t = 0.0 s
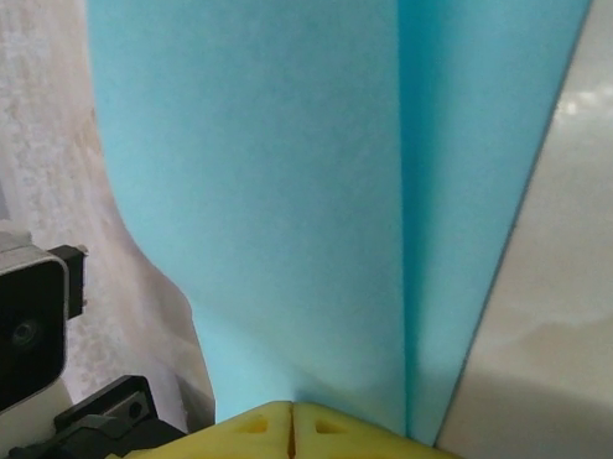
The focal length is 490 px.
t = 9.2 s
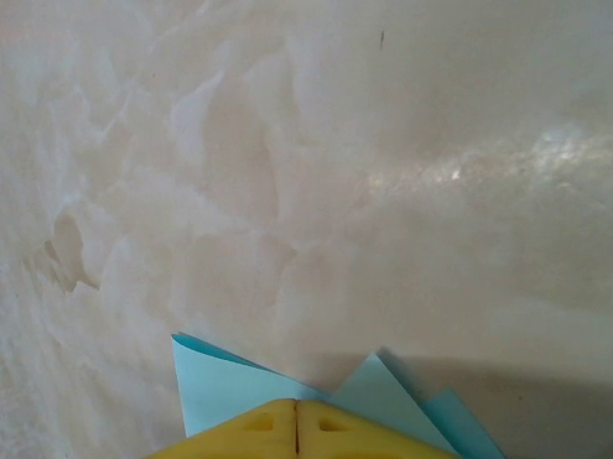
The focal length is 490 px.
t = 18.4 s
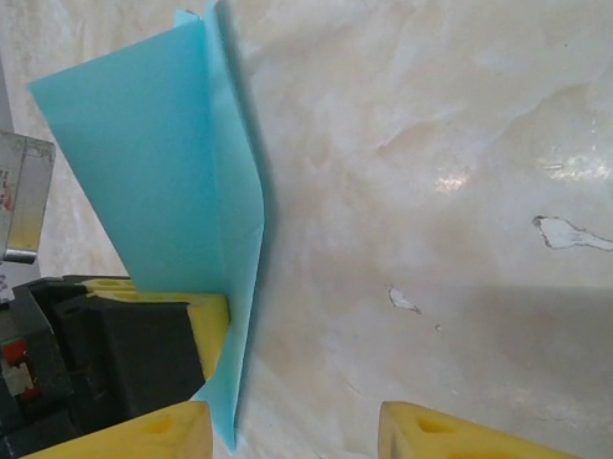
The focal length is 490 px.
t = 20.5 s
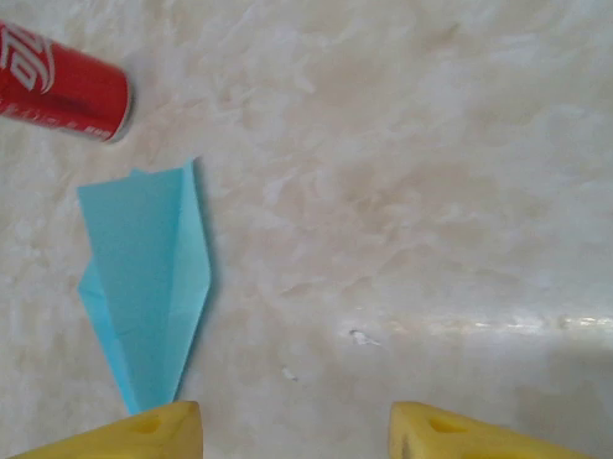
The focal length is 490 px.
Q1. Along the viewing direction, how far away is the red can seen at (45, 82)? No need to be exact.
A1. 0.34 m

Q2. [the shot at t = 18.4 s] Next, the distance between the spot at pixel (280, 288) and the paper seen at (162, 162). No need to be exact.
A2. 0.07 m

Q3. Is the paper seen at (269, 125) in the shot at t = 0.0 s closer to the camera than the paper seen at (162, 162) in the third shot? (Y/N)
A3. Y

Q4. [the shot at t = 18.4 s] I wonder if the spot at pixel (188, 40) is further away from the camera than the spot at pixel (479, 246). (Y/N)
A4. Y

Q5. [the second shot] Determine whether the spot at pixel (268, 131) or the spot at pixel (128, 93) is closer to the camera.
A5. the spot at pixel (268, 131)

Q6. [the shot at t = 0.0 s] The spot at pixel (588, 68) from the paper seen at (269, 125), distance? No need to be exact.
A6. 0.04 m

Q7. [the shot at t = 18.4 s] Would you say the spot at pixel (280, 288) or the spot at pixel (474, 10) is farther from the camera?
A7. the spot at pixel (280, 288)

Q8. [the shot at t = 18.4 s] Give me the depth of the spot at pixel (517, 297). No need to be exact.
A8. 0.12 m

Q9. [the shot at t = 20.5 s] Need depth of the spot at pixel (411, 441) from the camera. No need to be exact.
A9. 0.08 m

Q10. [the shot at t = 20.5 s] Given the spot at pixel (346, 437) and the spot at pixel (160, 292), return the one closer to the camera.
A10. the spot at pixel (346, 437)

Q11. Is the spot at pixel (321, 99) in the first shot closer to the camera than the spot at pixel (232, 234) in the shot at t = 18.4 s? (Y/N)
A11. Y

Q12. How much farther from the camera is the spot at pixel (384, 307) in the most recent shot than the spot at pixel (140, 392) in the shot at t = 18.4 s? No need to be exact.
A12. 0.07 m

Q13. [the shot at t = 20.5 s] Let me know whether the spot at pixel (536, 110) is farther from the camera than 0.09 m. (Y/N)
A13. Y

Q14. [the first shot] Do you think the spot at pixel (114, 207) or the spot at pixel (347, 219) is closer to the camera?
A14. the spot at pixel (347, 219)

